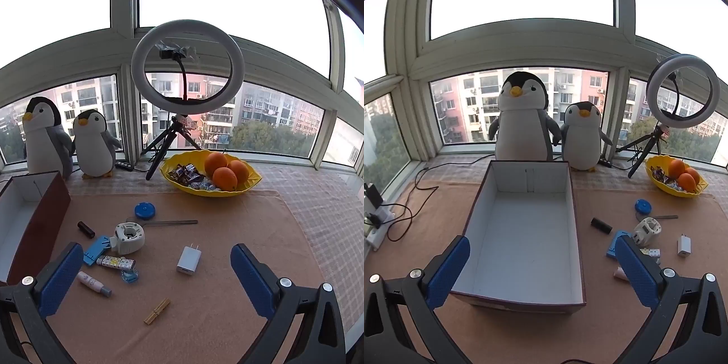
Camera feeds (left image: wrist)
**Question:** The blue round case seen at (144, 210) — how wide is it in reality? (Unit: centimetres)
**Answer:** 5.1 cm

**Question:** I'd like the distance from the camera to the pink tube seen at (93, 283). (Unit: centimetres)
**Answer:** 27.0 cm

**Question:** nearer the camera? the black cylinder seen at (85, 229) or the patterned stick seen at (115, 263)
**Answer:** the patterned stick

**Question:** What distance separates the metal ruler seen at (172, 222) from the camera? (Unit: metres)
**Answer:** 0.401 m

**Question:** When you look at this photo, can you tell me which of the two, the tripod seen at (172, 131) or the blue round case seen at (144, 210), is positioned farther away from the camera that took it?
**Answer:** the tripod

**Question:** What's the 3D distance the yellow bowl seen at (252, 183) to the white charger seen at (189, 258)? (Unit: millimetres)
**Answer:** 322 mm

